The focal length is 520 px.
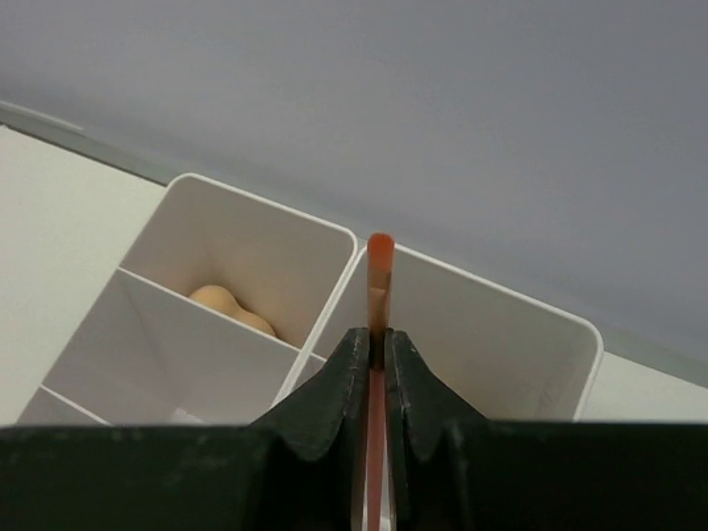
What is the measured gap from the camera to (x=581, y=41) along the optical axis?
0.883ft

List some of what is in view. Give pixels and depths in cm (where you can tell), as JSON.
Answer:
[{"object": "thin orange-pink stick", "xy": [379, 264]}, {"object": "white compartment box", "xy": [555, 328], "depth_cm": 18.9}]

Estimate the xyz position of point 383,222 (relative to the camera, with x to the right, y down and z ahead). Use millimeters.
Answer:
(24, -35, 421)

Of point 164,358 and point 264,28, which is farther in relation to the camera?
point 264,28

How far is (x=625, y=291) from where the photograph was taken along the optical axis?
1.157 feet

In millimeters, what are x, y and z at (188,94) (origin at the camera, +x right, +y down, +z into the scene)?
(-137, -142, 435)

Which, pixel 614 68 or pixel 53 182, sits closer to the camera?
pixel 614 68

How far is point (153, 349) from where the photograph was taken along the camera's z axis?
261 millimetres

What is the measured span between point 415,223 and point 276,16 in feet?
0.579

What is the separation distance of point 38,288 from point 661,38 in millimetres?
411

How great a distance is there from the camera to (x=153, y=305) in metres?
0.231

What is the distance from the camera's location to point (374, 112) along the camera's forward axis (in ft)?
1.181

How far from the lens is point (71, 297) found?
363 millimetres

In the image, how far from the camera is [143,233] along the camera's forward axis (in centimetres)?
23.3

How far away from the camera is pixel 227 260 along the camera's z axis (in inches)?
10.38

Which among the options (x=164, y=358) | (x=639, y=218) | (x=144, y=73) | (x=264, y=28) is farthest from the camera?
(x=144, y=73)

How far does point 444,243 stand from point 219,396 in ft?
0.697

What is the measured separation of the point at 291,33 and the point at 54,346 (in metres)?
0.254
